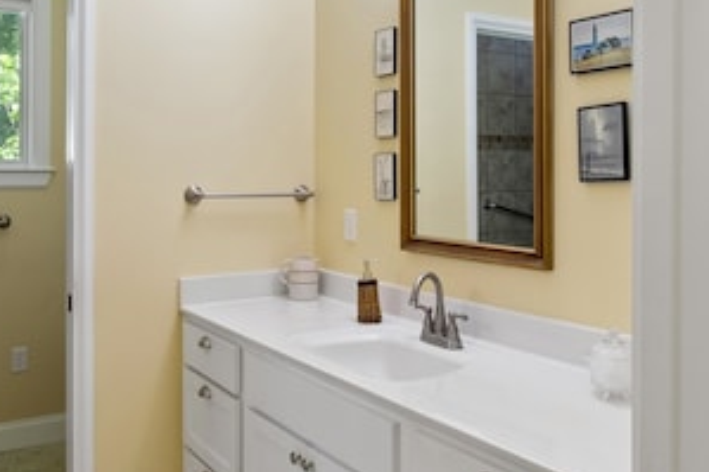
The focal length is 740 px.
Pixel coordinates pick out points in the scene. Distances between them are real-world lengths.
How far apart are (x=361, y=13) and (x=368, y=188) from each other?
2.03 ft

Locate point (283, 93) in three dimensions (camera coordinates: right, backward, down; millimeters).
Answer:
(-273, -2739, -537)

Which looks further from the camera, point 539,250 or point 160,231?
point 160,231

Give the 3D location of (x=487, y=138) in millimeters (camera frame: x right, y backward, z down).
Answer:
(368, -2091, -276)

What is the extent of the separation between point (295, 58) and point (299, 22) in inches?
5.5

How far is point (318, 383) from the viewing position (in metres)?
1.76

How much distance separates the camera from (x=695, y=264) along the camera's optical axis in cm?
97

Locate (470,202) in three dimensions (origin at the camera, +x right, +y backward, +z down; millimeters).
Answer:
(330, -2151, -98)

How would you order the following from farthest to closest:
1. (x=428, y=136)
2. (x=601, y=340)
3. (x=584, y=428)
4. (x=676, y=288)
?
(x=428, y=136) > (x=601, y=340) > (x=584, y=428) > (x=676, y=288)

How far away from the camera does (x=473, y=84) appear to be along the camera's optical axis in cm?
213

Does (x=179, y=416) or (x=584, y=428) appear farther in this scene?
(x=179, y=416)

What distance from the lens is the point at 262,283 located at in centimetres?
271

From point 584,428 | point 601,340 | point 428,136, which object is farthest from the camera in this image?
point 428,136

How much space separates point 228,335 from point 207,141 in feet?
2.47

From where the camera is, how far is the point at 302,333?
7.06ft

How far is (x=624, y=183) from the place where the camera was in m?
1.72

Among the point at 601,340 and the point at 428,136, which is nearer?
the point at 601,340

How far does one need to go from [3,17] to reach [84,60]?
1519 millimetres

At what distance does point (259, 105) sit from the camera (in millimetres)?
2685

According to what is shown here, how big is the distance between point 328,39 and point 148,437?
1575 mm

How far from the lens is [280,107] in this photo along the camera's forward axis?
273 cm

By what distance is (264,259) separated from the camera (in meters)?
2.72

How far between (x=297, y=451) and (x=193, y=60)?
1406 millimetres
